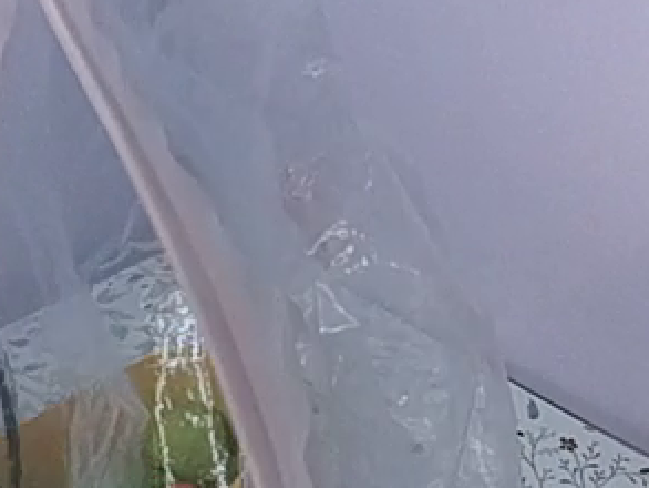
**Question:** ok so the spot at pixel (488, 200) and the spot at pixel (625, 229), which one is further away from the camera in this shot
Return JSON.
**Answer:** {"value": "spot at pixel (488, 200)"}

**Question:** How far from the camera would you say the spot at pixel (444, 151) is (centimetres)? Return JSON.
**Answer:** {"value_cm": 73}

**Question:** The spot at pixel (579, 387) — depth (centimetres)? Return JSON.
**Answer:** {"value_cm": 71}

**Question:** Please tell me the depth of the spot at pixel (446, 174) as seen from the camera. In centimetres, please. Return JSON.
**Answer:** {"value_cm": 74}

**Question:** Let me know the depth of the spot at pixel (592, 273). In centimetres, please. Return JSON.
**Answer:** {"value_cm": 65}

